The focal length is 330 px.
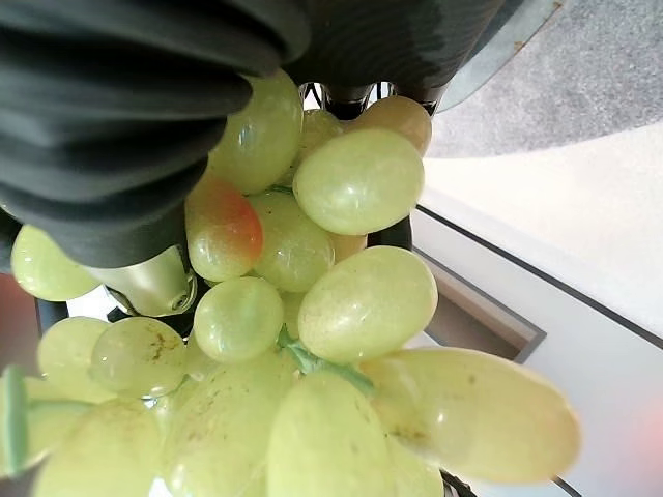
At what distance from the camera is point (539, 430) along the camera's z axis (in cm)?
6.4

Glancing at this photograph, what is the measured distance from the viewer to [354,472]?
6.8 cm

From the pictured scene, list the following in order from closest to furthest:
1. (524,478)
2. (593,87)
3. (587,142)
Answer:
(524,478), (593,87), (587,142)

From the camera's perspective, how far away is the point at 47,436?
86 millimetres

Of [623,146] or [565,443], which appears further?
[623,146]

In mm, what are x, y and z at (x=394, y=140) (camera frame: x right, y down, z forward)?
(17, -29, 74)

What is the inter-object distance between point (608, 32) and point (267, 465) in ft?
3.22

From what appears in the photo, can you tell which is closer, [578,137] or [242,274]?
[242,274]

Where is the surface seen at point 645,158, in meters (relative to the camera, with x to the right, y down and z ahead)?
(0.774, -0.257, 0.765)

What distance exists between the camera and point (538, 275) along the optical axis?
1.28 m

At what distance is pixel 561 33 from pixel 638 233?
581 mm

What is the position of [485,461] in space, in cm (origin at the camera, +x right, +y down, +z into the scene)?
(3.4, 3.9, 6.6)

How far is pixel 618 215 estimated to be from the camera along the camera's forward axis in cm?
90.9

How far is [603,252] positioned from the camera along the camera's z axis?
102.5cm

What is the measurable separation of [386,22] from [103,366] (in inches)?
3.93

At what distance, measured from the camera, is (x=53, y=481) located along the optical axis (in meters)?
0.08

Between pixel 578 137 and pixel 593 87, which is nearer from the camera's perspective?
pixel 593 87

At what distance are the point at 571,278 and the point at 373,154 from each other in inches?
56.70

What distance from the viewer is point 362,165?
73mm

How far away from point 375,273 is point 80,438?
0.08m

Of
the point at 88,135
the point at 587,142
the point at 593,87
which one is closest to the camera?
the point at 88,135

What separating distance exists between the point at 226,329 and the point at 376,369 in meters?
0.04

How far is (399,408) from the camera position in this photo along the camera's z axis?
74mm
